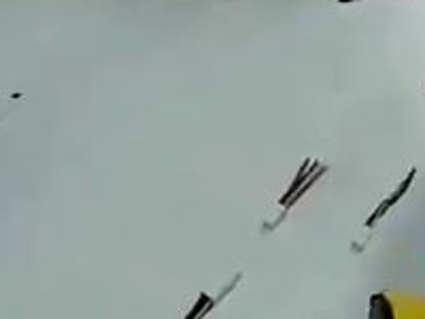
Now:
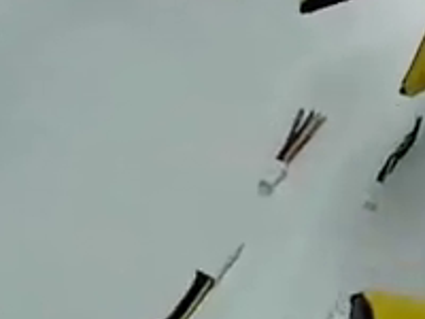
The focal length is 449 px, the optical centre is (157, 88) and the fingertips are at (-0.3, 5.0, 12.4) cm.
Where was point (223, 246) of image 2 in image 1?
[223, 274]
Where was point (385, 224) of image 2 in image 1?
[372, 263]
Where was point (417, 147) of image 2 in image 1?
[410, 195]
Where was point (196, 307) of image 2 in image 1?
out of view
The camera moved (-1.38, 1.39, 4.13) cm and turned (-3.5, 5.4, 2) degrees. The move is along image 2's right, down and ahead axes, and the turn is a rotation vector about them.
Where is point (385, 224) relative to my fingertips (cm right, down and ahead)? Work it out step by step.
Same point in image 1: (372, 263)
Lens distortion: significant, but it mostly cancels in the depth
Corrected for the turn = (372, 263) rotated by (3.5, -5.4, -2) degrees = (323, 220)
Shift in x = 323 - 385 = -62 px
Pixels from centre = 323 - 157 = 166 px
Depth = (focal length * move right - pixels from centre * move ahead) / shift = (449 * (-1.38) - 166 * 4.13) / (-62) = (-619.62 - 685.58) / (-62) = -1305.2 / (-62) = 21.1 cm
Right of the camera ≈ 12.3 cm
Down from the camera ≈ 7.3 cm
Offset = (right, down, depth) - fingertips = (12.3, 7.3, 21.1) - (-0.3, 5.0, 12.4) = (12.6, 2.3, 8.7) cm
Between the fingers? no
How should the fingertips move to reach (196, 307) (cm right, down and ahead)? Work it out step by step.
Same point in image 1: out of view, so can't triangulate
Depth by eye ≈ 19.0 cm
Right of the camera ≈ 1.8 cm
Down from the camera ≈ 10.1 cm
Offset = (right, down, depth) - fingertips = (1.8, 10.1, 19.0) - (-0.3, 5.0, 12.4) = (2.1, 5.1, 6.6) cm
Between the fingers? no
